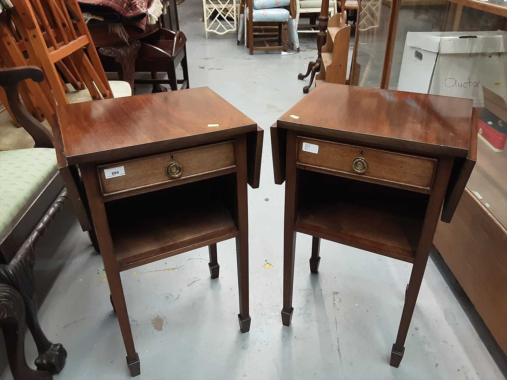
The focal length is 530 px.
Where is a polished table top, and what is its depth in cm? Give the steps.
Location: (146, 123)
Opposite edges: (61, 134), (253, 120)
Apparent span = sqrt((253 - 61)**2 + (134 - 120)**2) = 193 px
Actual span ~ 46.9 cm
Depth = focal length * actual span / apparent span = 530 * 46.9 / 193 = 128.8 cm
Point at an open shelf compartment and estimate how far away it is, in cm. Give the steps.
Location: (360, 213)
Opposite edges: (298, 197), (421, 229)
Apparent span = sqrt((421 - 298)**2 + (229 - 197)**2) = 127 px
Actual span ~ 35.3 cm
Depth = focal length * actual span / apparent span = 530 * 35.3 / 127 = 147.3 cm
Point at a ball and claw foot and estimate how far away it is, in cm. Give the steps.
Location: (52, 359)
Opposite edges: (38, 370), (65, 349)
Apparent span = sqrt((65 - 38)**2 + (370 - 349)**2) = 34 px
Actual span ~ 9.6 cm
Depth = focal length * actual span / apparent span = 530 * 9.6 / 34 = 149.6 cm
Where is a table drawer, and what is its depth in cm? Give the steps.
Location: (367, 164)
Opposite edges: (298, 150), (432, 176)
Apparent span = sqrt((432 - 298)**2 + (176 - 150)**2) = 136 px
Actual span ~ 32.4 cm
Depth = focal length * actual span / apparent span = 530 * 32.4 / 136 = 126.3 cm
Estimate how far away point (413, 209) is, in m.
1.51
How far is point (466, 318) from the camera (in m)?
1.67
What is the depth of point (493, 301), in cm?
152.0
